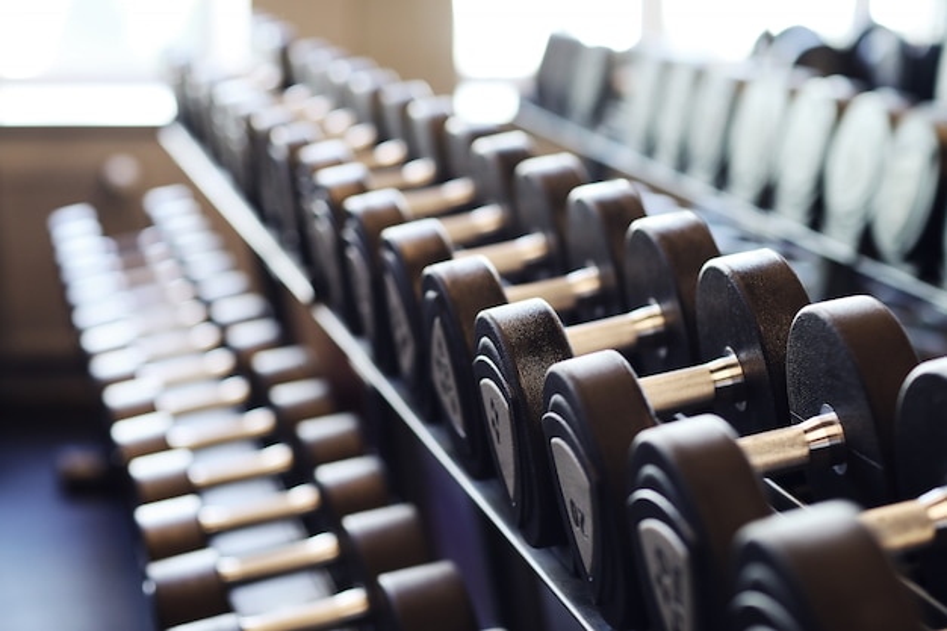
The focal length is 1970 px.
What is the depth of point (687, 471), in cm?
136.7
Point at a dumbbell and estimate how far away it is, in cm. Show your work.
Pixel: (552, 341)
Endpoints: (489, 447), (710, 235)
Span in pixels = √((710 − 489)² + (447 − 235)²) = 306 px
Physical span ≈ 26.7 cm
Distance = focal length × physical span ÷ span in pixels = 1970 × 26.7 ÷ 306 = 171.9 cm
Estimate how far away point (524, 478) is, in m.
1.683
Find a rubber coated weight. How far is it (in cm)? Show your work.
Pixel: (651, 398)
Endpoints: (563, 525), (781, 259)
Span in pixels = √((781 − 563)² + (525 − 259)²) = 344 px
Physical span ≈ 27.2 cm
Distance = focal length × physical span ÷ span in pixels = 1970 × 27.2 ÷ 344 = 155.8 cm
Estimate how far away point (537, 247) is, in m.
2.158
